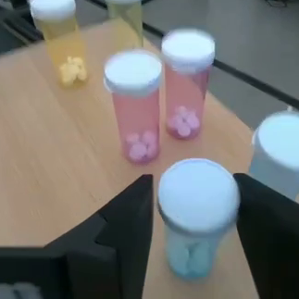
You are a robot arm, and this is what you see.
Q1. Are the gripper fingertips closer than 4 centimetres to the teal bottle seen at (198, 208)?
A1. yes

